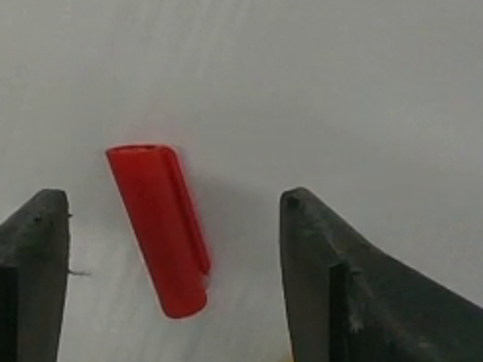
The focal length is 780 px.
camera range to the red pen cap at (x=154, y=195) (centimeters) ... 17.2
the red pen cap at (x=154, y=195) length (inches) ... 1.6
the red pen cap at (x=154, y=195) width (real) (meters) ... 0.014
